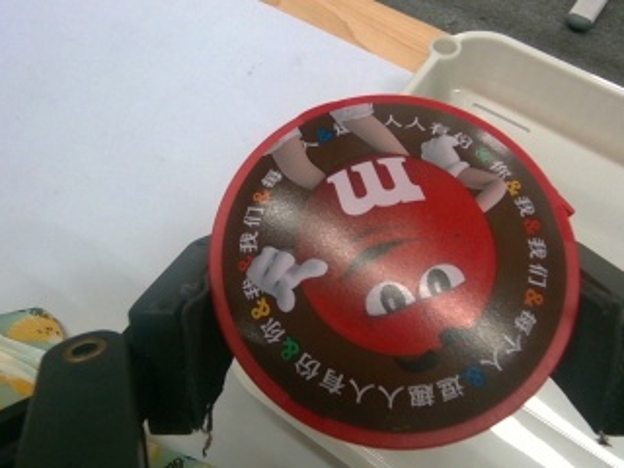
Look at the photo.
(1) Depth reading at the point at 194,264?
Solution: Looking through the camera, the point at 194,264 is about 0.084 metres away.
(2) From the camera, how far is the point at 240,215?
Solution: The camera is separated from the point at 240,215 by 0.080 metres.
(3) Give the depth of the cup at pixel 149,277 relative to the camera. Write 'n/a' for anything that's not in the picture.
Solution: n/a
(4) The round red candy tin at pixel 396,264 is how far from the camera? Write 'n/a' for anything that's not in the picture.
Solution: The depth of the round red candy tin at pixel 396,264 is 0.075 metres.
